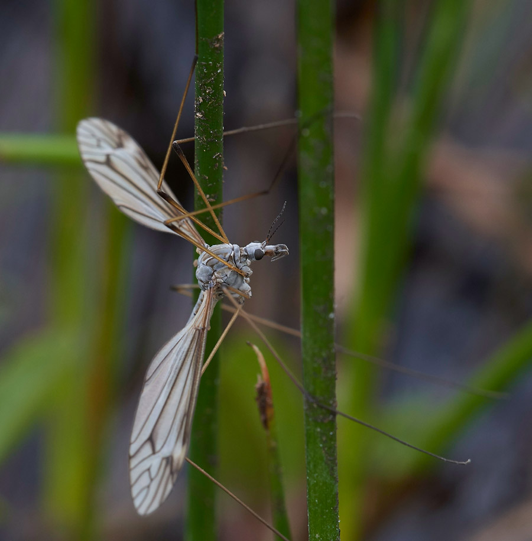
Of pixel 495,381 and the crane fly, which sits deeper in the scene? -> pixel 495,381
Along the viewing direction, how far away is pixel 153,220? -> ~8.2cm
Depth to pixel 329,373, please. -> ~5.8cm
Camera-to-pixel 153,464 range? -> ~6.8cm
Now find how far pixel 153,464 is from the crane fly at 189,342. -> ~1.1cm
